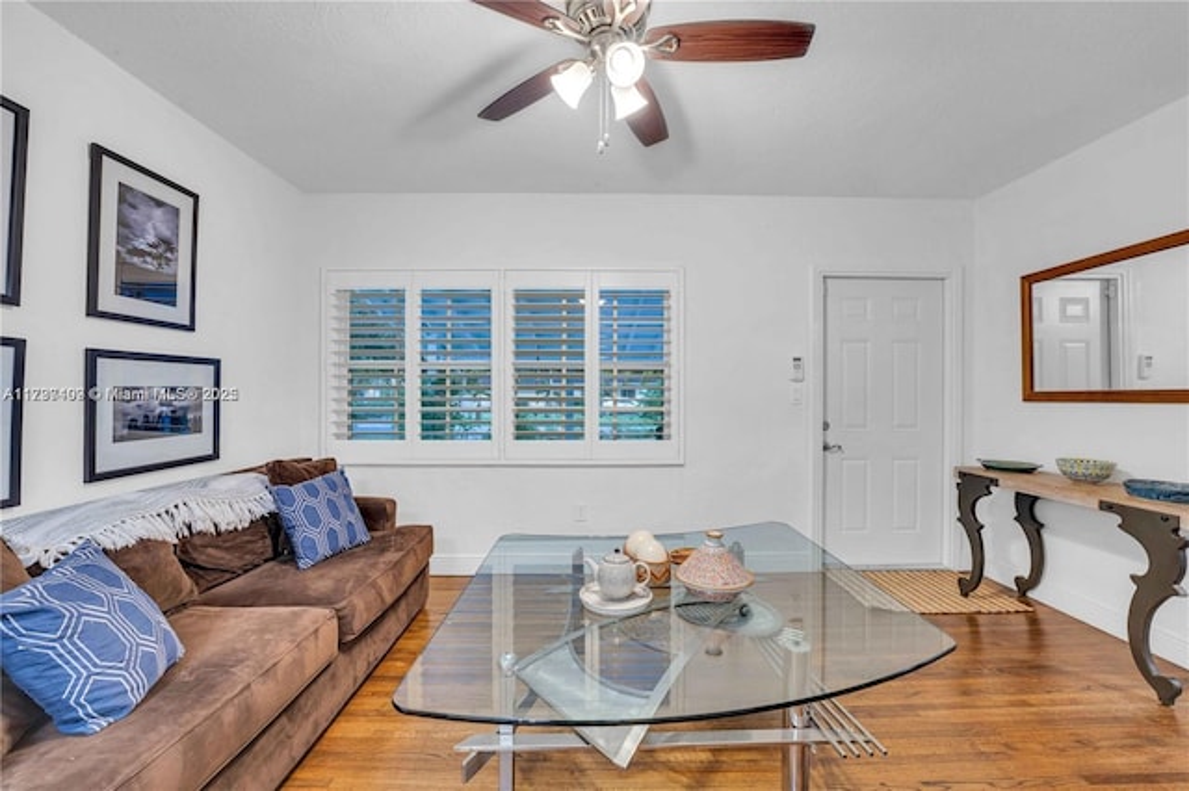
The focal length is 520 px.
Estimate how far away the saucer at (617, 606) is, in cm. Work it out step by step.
Edge pixels: (578, 596), (652, 600)
Actual size ≈ 23.8 cm
Size in pixels = √((652 − 578)² + (600 − 596)²) = 74 px
Distance = focal length × actual size ÷ size in pixels = 520 × 23.8 ÷ 74 = 167.2 cm
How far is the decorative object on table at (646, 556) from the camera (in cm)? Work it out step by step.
Edge pixels: (631, 533), (668, 585)
Actual size ≈ 22.6 cm
Size in pixels = √((668 − 631)² + (585 − 533)²) = 64 px
Distance = focal length × actual size ÷ size in pixels = 520 × 22.6 ÷ 64 = 183.6 cm
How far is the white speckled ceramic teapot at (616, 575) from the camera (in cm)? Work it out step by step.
Edge pixels: (592, 575), (648, 575)
Actual size ≈ 17.7 cm
Size in pixels = 648 − 592 = 56 px
Distance = focal length × actual size ÷ size in pixels = 520 × 17.7 ÷ 56 = 164.4 cm
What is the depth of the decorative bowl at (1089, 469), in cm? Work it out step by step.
Edge pixels: (1055, 465), (1115, 472)
Actual size ≈ 29.8 cm
Size in pixels = √((1115 − 1055)² + (472 − 465)²) = 60 px
Distance = focal length × actual size ÷ size in pixels = 520 × 29.8 ÷ 60 = 258.3 cm
